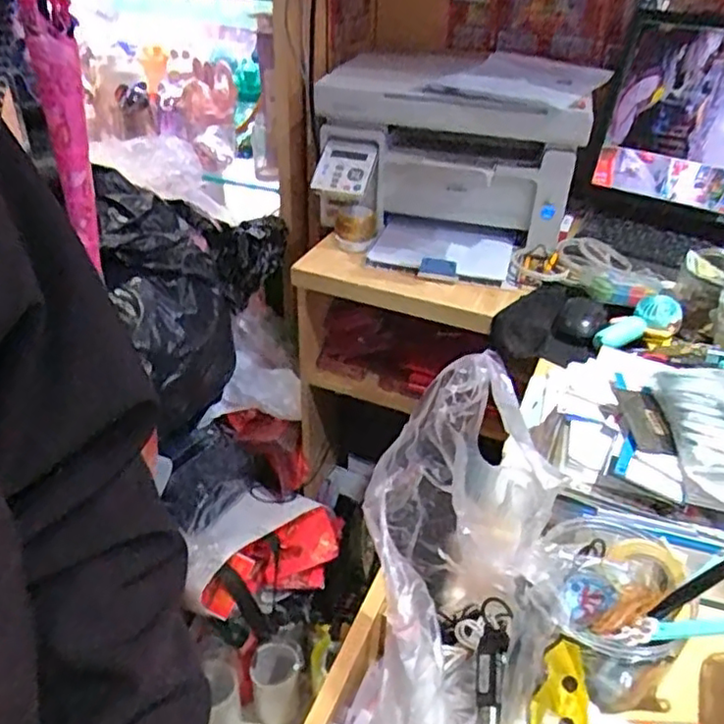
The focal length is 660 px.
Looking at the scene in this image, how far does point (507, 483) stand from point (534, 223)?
67.1 cm

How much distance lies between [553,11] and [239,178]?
645 millimetres

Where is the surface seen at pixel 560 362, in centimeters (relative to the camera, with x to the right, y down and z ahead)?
(24.7, 0.1, 82.0)

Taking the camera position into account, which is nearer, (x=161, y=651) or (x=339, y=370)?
(x=161, y=651)

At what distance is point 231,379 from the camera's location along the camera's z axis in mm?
1239

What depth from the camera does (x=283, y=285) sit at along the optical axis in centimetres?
127.8

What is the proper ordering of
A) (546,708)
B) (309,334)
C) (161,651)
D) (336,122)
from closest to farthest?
(161,651)
(546,708)
(336,122)
(309,334)

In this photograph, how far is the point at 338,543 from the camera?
124.5 cm

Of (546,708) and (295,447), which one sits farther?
(295,447)

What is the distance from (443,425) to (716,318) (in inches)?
22.07

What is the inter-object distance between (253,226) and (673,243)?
0.726m

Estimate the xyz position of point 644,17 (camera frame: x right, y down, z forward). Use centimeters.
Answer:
(40.2, -49.1, 94.0)

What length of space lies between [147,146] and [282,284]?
0.351 m

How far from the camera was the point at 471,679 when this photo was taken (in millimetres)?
478

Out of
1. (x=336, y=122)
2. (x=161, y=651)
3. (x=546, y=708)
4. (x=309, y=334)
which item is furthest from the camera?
(x=309, y=334)

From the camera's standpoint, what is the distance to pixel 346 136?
3.402 feet

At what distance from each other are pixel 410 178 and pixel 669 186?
408 millimetres

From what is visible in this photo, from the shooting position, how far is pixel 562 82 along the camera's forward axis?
100.6 cm

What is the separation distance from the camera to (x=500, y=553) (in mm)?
453

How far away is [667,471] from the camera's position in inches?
22.27

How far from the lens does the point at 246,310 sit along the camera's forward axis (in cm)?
124.6

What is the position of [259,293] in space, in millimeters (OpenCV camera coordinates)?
(-199, -133, 1284)

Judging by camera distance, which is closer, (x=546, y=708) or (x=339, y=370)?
(x=546, y=708)
